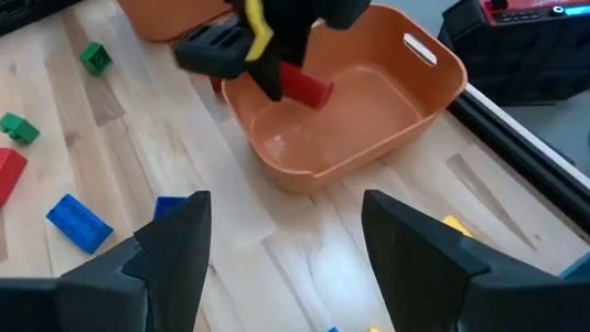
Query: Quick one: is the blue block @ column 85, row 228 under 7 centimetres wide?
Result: Yes
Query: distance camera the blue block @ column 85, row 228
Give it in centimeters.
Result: Roughly 35.9 centimetres
